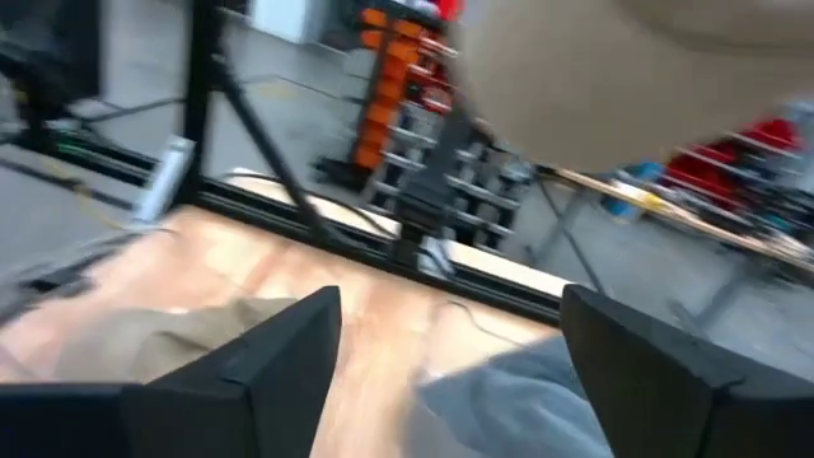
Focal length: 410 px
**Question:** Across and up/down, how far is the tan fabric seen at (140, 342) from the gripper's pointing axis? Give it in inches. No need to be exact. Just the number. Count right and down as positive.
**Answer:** [-11, 8]

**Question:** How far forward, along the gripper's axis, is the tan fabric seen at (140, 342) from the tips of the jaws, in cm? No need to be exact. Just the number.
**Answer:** 25

